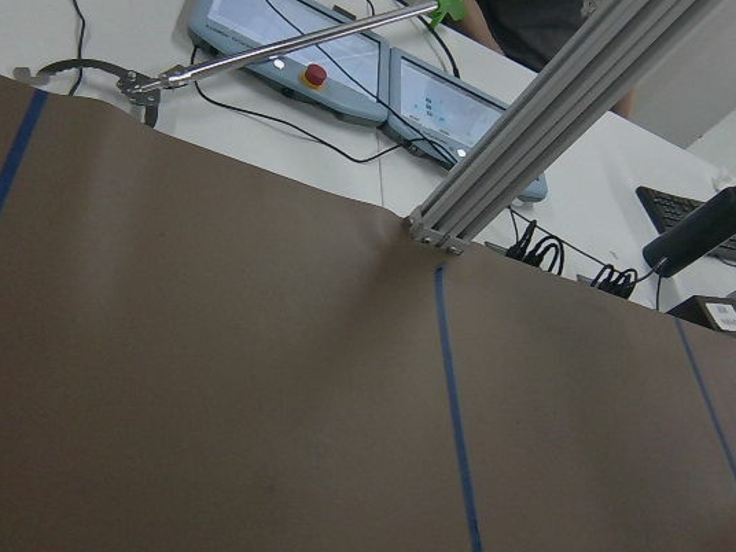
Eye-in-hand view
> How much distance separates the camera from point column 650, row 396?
74.0 cm.
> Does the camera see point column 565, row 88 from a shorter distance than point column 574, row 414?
Yes.
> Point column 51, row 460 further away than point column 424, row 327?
No.
